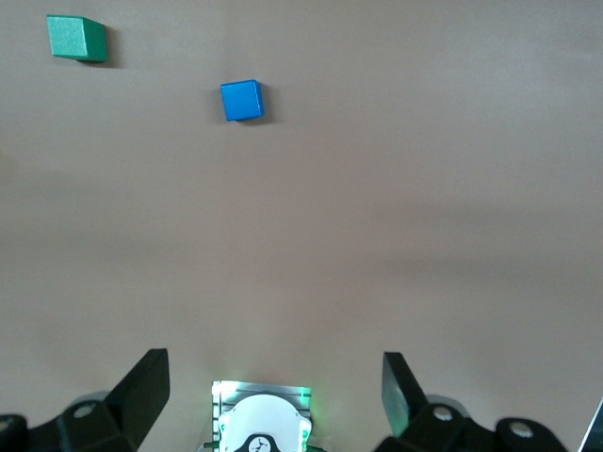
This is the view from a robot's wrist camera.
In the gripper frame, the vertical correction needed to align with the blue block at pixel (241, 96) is 0.20 meters up.
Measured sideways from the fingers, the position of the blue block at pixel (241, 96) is 0.07 meters to the left.
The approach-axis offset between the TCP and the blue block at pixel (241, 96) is 0.37 meters.
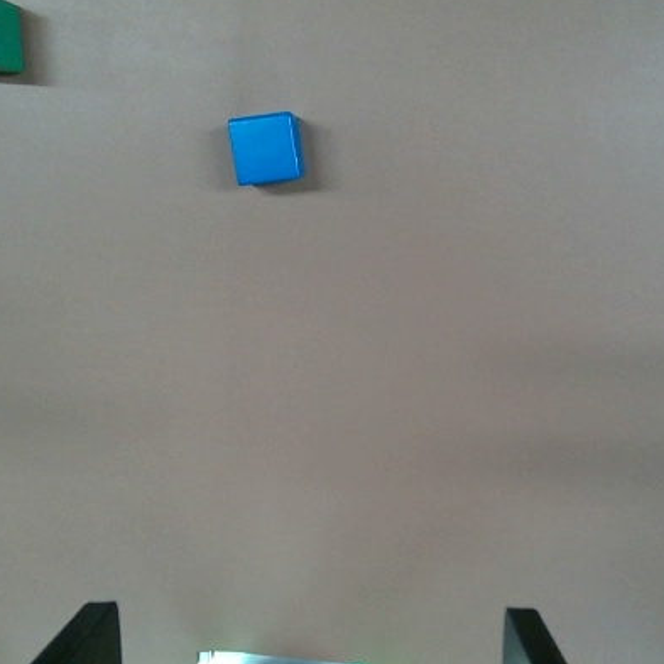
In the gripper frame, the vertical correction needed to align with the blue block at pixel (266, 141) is 0.21 meters up.
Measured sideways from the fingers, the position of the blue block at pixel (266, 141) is 0.06 meters to the left.
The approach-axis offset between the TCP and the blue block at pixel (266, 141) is 0.37 meters.
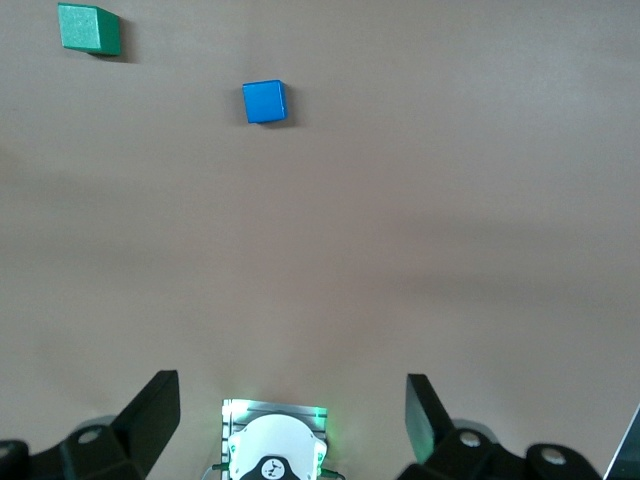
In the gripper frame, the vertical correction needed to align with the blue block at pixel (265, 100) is 0.20 meters up.
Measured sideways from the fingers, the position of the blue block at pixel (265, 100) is 0.06 meters to the left.
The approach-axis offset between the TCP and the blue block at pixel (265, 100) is 0.37 meters.
